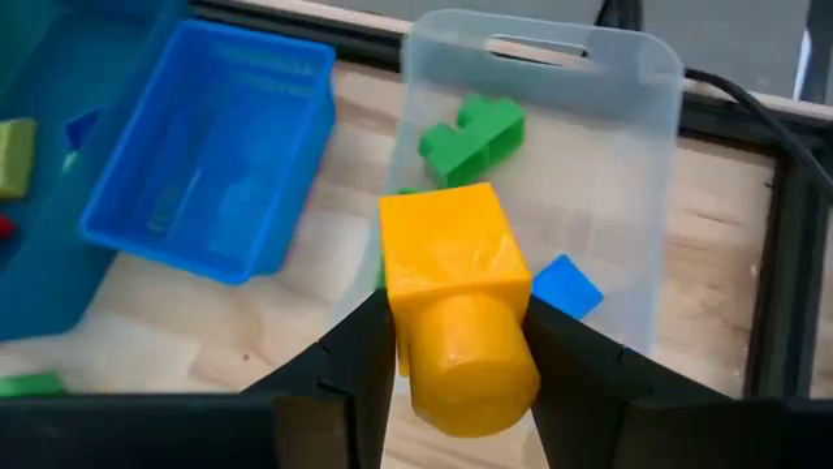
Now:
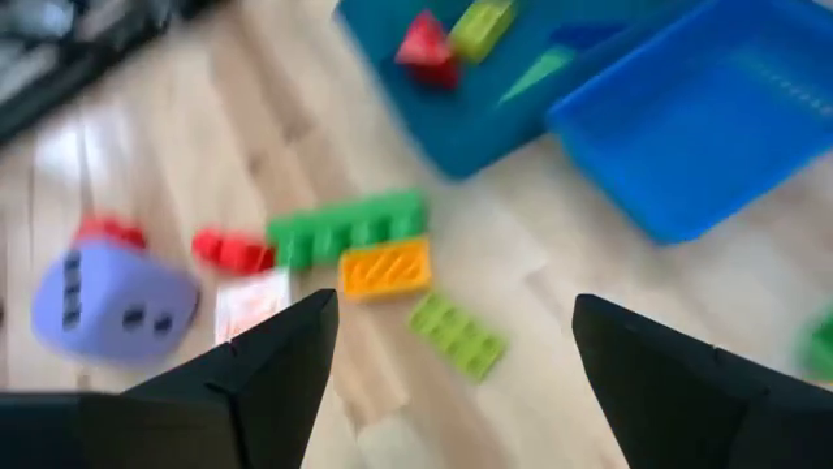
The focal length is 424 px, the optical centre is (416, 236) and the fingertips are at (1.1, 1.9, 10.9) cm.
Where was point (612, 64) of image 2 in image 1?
[118, 149]
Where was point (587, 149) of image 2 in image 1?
[139, 245]
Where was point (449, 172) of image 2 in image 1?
[57, 332]
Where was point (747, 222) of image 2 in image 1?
[322, 210]
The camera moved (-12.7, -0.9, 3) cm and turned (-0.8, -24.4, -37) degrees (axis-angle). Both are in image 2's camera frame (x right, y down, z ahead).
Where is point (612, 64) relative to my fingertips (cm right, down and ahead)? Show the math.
Match in image 1: (118, 149)
Lens distortion: small
Without the rotation = (118, 149) rotated by (0.8, 24.4, 37) degrees = (418, 67)
Shift in x = 418 − 612 = -194 px
Pixels from centre = 418 − 416 = 2 px
Depth = (focal length × move right − pixels from centre × move ahead) ÷ shift = (424 × (-12.7) − 2 × 3) ÷ (-194) = (-5384.8 − 6) ÷ (-194) = -5390.8 ÷ (-194) = 27.8 cm
Right of the camera ≈ 13.0 cm
Down from the camera ≈ -11.4 cm
From the fingertips = (right, down, depth) − fingertips = (13.0, -11.4, 27.8) − (1.1, 1.9, 10.9) = (11.9, -13.3, 16.9) cm
Between the fingers? no
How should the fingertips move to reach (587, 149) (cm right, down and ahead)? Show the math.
Match in image 1: (139, 245)
Lens distortion: small
Without the rotation = (139, 245) rotated by (0.8, 24.4, 37) degrees = (383, 146)
Shift in x = 383 − 587 = -204 px
Pixels from centre = 383 − 416 = -33 px
Depth = (focal length × move right − pixels from centre × move ahead) ÷ shift = (424 × (-12.7) − (-33) × 3) ÷ (-204) = (-5384.8 − (-99)) ÷ (-204) = -5285.8 ÷ (-204) = 25.9 cm
Right of the camera = (x − centre x) × depth ÷ focal length = (587 − 416) × 25.9 ÷ 424 = 10.4 cm
Down from the camera = (y − centre y) × depth ÷ focal length = (149 − 236) × 25.9 ÷ 424 = -5.3 cm
From the fingertips = (right, down, depth) − fingertips = (10.4, -5.3, 25.9) − (1.1, 1.9, 10.9) = (9.3, -7.2, 15.0) cm
Between the fingers? no
